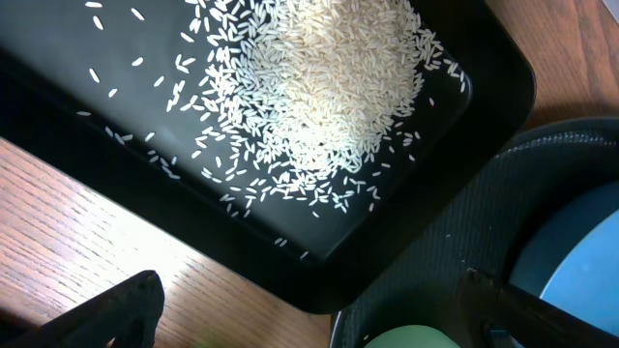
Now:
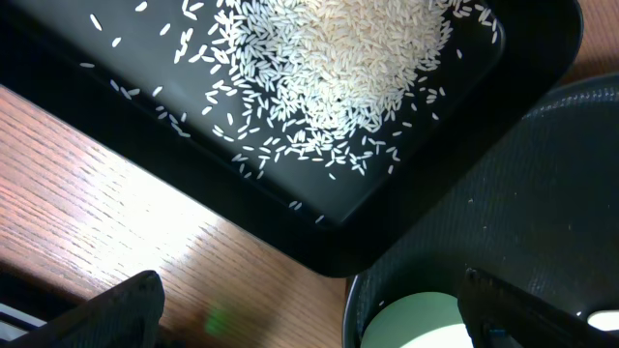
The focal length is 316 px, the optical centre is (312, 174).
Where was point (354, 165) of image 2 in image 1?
[336, 204]
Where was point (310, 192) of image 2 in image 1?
[295, 229]
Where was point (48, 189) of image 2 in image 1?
[38, 229]
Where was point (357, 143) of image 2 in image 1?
[339, 183]
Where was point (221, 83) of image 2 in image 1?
[211, 129]
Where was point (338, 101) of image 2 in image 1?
[321, 144]
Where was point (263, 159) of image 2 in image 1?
[249, 198]
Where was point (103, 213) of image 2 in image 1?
[92, 251]
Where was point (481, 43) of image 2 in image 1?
[451, 92]
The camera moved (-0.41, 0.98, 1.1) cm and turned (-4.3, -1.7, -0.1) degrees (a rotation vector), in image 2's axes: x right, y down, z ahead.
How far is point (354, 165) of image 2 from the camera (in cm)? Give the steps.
Same point in image 1: (336, 204)
Lens distortion: small
With the camera's turn undone = (336, 204) rotated by (4.3, 1.7, 0.1) degrees = (345, 180)
Parallax in y = 180 - 165 = 15 px
Pixels from centre = 180 - 174 = 6 px
Depth = (focal length * move down - pixels from centre * move ahead) / parallax = (316 * 0.98 - 6 * 1.1) / 15 = (309.68 - 6.6) / 15 = 303.08 / 15 = 20.2 cm
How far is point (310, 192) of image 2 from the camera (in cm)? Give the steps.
Same point in image 1: (295, 229)
Lens distortion: small
With the camera's turn undone = (295, 229) rotated by (4.3, 1.7, 0.1) degrees = (304, 205)
Parallax in y = 205 - 192 = 13 px
Pixels from centre = 205 - 174 = 31 px
Depth = (focal length * move down - pixels from centre * move ahead) / parallax = (316 * 0.98 - 31 * 1.1) / 13 = (309.68 - 34.1) / 13 = 275.58 / 13 = 21.2 cm
